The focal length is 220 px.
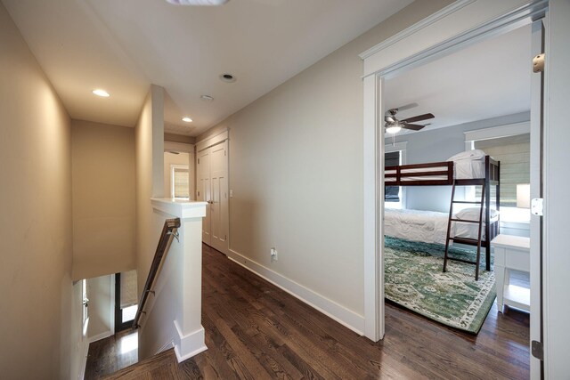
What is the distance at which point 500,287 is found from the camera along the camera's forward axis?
6.75 feet

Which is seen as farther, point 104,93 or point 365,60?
point 104,93

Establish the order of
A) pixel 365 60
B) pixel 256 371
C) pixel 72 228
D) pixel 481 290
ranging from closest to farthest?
pixel 256 371
pixel 365 60
pixel 481 290
pixel 72 228

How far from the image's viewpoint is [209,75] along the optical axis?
228 centimetres

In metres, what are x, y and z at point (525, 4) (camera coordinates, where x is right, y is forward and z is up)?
(1.16, 1.04, 0.89)

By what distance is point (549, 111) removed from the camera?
3.25 feet

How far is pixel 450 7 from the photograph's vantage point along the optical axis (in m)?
1.24

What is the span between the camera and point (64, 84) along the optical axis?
8.10 feet

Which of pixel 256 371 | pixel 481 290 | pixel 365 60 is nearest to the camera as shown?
pixel 256 371

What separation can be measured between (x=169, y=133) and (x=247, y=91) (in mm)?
2715

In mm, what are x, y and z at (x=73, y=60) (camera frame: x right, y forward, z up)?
(-1946, 1993, 1188)

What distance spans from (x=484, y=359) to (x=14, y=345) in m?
3.11

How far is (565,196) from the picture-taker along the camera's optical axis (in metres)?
0.96

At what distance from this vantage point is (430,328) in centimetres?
179

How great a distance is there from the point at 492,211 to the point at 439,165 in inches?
42.9

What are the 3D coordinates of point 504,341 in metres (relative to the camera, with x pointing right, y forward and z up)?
(1.65, 1.62, -1.14)

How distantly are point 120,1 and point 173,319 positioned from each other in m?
2.25

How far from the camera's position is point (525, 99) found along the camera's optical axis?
328cm

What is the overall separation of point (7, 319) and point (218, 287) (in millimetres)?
1563

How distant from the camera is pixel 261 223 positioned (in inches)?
114

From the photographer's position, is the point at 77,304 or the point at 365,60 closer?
the point at 365,60

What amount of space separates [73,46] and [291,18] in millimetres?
1817

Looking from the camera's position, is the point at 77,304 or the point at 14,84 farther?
the point at 77,304
